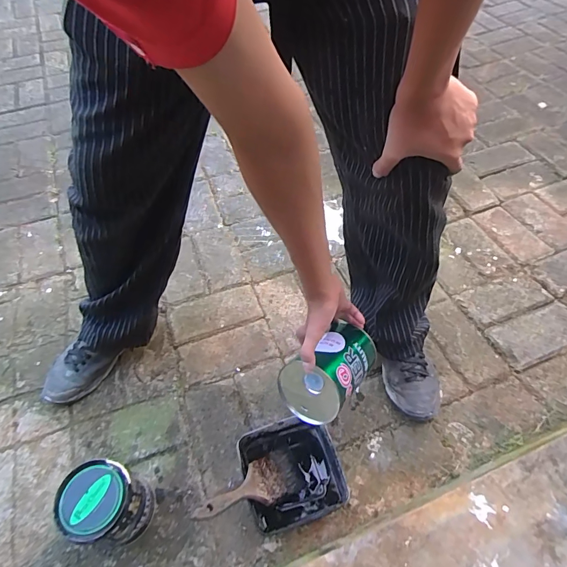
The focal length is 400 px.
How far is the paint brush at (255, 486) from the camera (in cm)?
63.6
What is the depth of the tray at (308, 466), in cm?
69.6
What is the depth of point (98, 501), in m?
0.575
